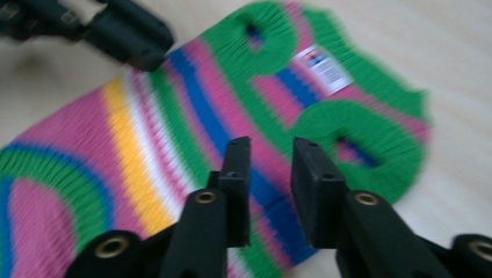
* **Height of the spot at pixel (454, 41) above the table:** 0.0 centimeters.
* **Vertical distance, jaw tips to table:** 3.8 centimeters.
